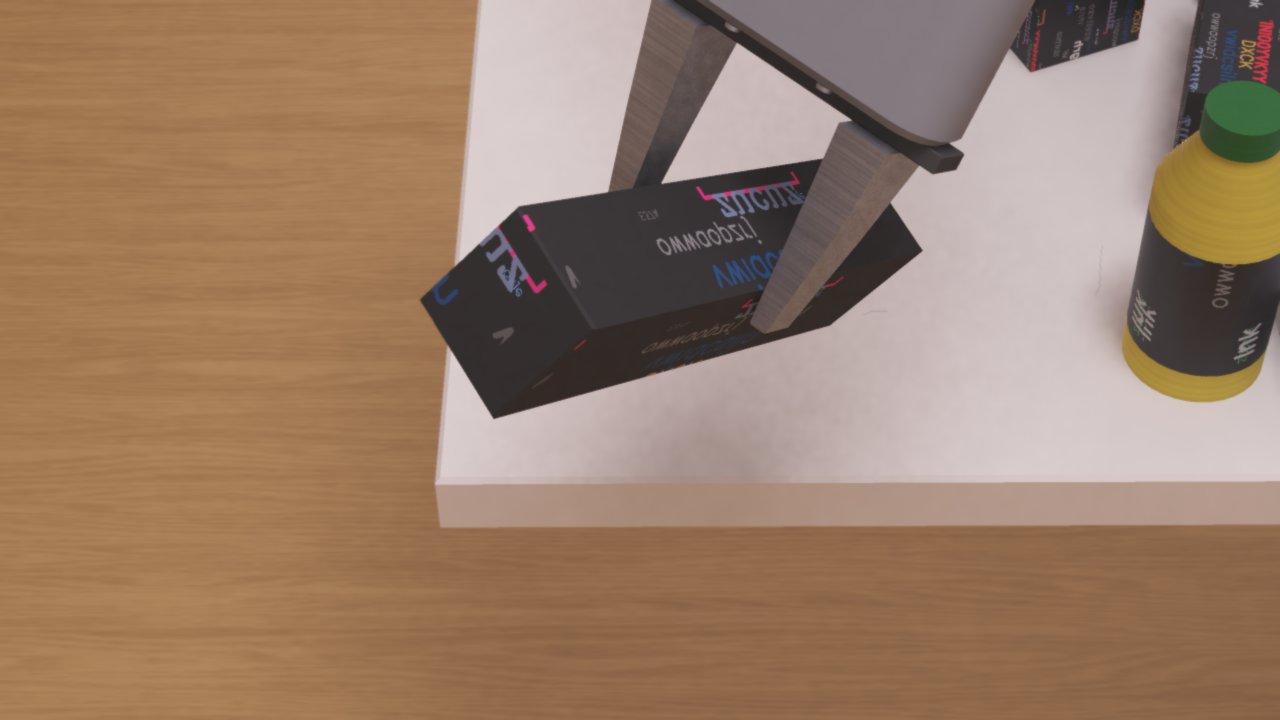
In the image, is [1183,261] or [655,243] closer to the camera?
[655,243]

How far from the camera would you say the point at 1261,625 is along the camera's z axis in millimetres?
1949

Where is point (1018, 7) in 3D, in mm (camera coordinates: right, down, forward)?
(101, -94, 621)

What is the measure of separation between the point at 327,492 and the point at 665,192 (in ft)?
4.71

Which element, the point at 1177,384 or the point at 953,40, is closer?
the point at 953,40

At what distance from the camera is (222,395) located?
2.15 m

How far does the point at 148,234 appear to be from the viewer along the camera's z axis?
90.35 inches

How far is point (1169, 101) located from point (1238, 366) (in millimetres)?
178

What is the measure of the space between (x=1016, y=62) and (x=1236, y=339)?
0.712ft

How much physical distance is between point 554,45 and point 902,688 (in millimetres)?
976

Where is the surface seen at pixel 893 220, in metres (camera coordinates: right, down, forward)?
(0.082, -0.045, 0.753)

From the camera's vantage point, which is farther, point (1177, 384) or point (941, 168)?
point (1177, 384)

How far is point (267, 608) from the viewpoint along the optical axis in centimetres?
197.8

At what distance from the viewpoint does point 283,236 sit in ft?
7.51

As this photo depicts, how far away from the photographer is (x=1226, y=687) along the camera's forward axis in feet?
6.25

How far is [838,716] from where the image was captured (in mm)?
1893

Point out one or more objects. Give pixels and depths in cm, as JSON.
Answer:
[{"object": "box", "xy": [638, 283], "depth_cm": 62.8}]

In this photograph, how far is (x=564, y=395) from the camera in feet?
2.13
